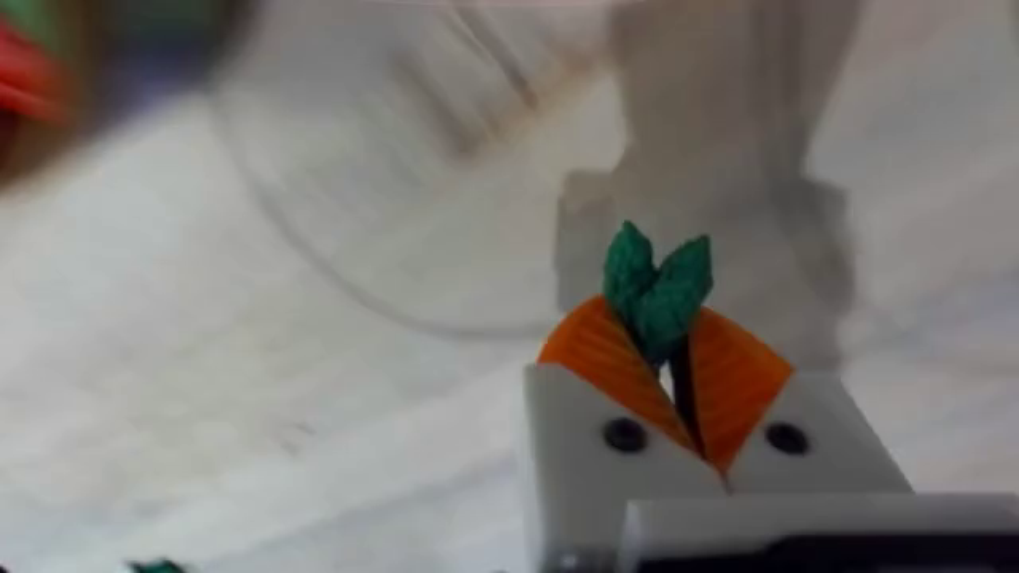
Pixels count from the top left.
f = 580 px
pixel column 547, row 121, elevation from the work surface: 0.000 metres
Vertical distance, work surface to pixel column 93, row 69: 0.088 metres
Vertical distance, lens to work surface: 0.225 metres
